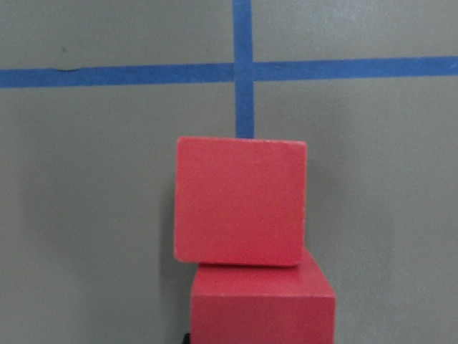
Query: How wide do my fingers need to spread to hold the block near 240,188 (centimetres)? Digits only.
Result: 5.1
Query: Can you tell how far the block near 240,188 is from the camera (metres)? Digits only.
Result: 0.130
